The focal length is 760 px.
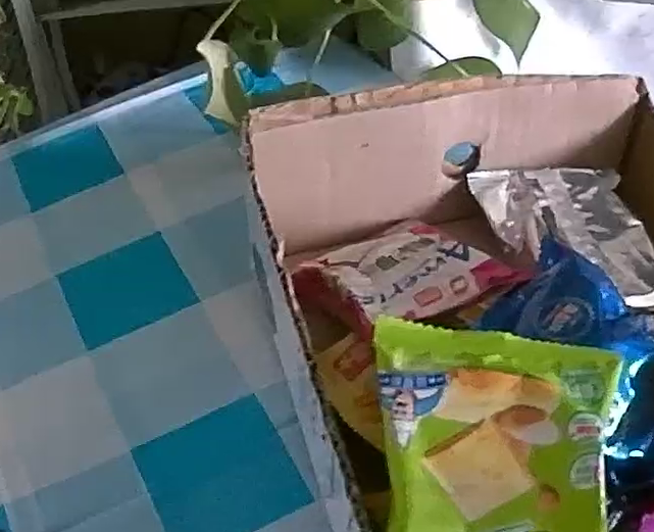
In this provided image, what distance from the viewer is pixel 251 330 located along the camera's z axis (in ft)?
1.076

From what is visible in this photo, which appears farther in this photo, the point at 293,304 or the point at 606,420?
the point at 293,304

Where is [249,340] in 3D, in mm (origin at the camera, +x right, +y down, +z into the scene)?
(-33, 32, 324)

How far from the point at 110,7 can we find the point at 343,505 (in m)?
0.514

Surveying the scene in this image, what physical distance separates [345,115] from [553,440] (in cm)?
15.3

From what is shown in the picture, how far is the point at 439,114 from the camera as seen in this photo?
1.006ft

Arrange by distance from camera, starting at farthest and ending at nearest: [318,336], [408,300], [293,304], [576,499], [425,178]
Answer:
[425,178], [318,336], [408,300], [293,304], [576,499]

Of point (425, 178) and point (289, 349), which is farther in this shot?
point (425, 178)

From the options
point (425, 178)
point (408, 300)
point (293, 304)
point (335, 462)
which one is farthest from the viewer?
point (425, 178)

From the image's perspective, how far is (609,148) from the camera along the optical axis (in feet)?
1.129

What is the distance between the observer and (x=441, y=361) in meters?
0.207

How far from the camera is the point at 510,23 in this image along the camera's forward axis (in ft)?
1.438

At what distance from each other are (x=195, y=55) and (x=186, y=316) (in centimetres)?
57.8

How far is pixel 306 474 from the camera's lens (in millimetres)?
282

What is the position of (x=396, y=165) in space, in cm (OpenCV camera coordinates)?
(2.9, -4.2, 31.7)

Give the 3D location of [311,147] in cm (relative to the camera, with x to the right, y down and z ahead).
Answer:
(-0.6, -4.6, 29.5)

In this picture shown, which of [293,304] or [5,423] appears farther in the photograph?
[5,423]

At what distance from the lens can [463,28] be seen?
0.442 meters

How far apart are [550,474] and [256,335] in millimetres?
166

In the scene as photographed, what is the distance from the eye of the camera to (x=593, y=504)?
0.589ft

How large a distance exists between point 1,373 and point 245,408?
114 mm

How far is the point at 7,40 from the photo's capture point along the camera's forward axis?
598 millimetres
